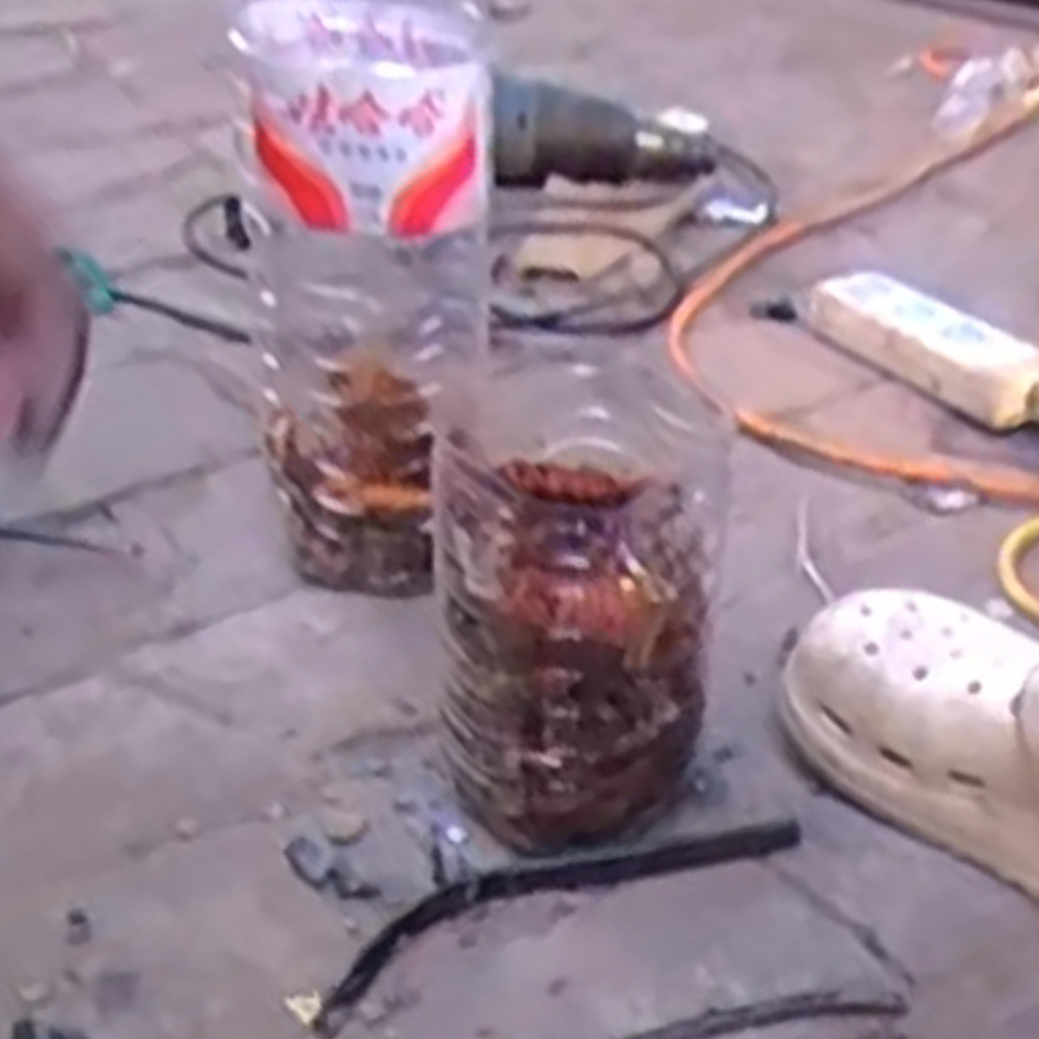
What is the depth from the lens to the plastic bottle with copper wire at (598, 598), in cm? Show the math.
Edge pixels: (581, 349), (581, 848)
Actual size across the view ≈ 18.2 cm
Apparent size = 848 - 349 = 499 px
Focal length ≈ 1690 px
Distance from the camera = focal length * actual size / apparent size = 1690 * 18.2 / 499 = 61.6 cm
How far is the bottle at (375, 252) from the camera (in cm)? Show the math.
Edge pixels: (356, 0), (401, 596)
Actual size across the view ≈ 26.2 cm
Apparent size = sqrt((401 - 356)^2 + (596 - 0)^2) = 598 px
Distance from the camera = focal length * actual size / apparent size = 1690 * 26.2 / 598 = 74.0 cm
